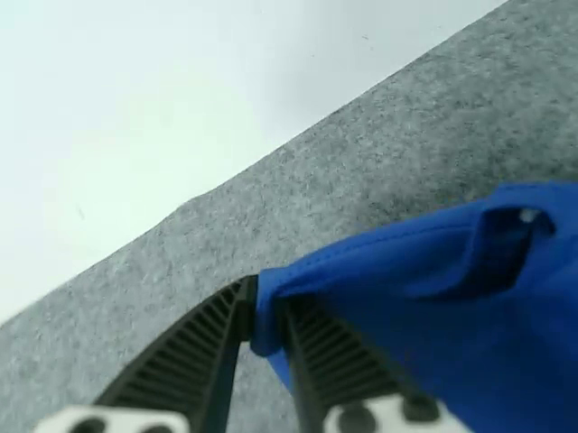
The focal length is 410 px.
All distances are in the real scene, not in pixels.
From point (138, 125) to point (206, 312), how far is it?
0.187 meters

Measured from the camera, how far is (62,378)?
0.312 meters

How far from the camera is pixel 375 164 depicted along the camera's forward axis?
26.4 centimetres

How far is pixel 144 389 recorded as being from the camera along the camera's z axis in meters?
0.083

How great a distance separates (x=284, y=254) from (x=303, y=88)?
0.370 feet

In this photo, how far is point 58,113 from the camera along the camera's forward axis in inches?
9.40

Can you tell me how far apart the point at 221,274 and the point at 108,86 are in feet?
0.449

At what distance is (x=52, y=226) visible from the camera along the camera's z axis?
1.028 feet

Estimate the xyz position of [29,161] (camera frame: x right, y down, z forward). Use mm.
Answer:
(-164, -36, 259)

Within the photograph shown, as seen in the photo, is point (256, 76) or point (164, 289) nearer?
point (256, 76)

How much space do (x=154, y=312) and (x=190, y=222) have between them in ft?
0.234

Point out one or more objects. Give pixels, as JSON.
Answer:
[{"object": "blue shirt", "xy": [433, 299]}]

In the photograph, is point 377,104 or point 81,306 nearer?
point 377,104

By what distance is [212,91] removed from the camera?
25.8 cm

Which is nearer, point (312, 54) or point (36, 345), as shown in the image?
point (312, 54)

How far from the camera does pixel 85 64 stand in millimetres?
221

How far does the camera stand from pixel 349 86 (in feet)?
0.935

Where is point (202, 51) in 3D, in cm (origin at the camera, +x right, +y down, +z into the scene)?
(-4.9, -9.5, 23.4)
